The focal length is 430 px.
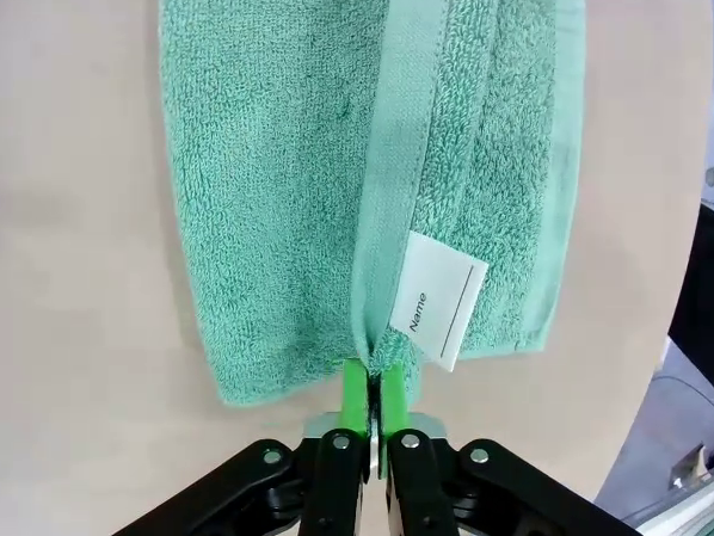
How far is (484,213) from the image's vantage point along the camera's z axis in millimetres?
179

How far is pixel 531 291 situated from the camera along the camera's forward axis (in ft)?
0.661

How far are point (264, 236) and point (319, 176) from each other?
0.100 ft

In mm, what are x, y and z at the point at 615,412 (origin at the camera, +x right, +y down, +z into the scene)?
(186, 103, 260)

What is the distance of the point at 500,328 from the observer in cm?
20.6

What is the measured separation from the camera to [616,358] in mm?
238

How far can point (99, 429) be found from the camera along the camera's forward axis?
191 mm

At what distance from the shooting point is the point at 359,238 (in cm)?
14.8

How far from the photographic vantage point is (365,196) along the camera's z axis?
0.150 meters

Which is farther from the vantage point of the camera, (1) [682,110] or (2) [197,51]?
(1) [682,110]

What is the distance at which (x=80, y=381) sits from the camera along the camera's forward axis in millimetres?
179

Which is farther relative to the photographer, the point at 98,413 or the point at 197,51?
the point at 98,413

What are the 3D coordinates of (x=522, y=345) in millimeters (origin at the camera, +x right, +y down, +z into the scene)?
(86, 40, 211)

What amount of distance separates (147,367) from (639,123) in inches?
10.65

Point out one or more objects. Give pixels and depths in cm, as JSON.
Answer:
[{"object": "white label", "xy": [439, 299], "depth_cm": 13.5}]

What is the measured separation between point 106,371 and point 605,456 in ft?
1.139

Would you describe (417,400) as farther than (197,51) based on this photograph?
Yes

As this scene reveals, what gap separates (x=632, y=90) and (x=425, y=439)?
192 millimetres
